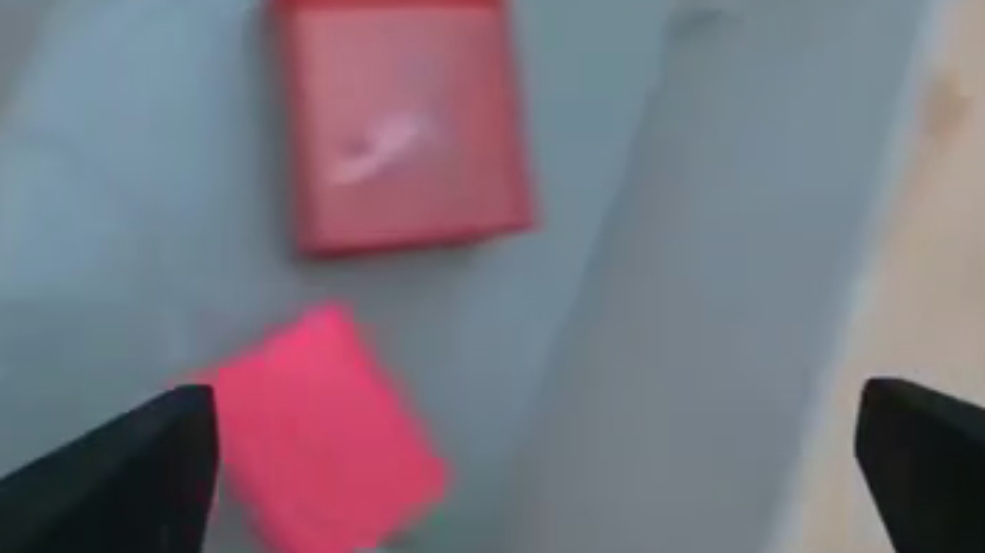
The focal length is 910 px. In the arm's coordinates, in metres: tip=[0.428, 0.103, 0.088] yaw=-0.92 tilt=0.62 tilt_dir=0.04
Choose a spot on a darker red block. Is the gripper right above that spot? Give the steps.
Darker red block: at (399, 96)
Spot straight below the gripper: (389, 405)
Gap right in the picture ≈ 0.002 m
Gap up in the picture ≈ 0.057 m
Picture right, in the arm's axes = (cos(yaw), sin(yaw)) = (cos(-0.92), sin(-0.92)) = (0.606, -0.796)
Picture up, in the arm's axes = (-sin(yaw), cos(yaw)) = (0.796, 0.606)
Move = gap right × picture right + gap up × picture up = 0.002 × (0.606, -0.796) + 0.057 × (0.796, 0.606) = (0.047, 0.033) m
Goal = tip + move = (0.428, 0.103) + (0.047, 0.033) = (0.475, 0.136) m
Distance to move = √(0.047² + 0.033²) = 0.057 m
Lined up (within 0.02 m)? 0.057 ≥ 0.02, so no
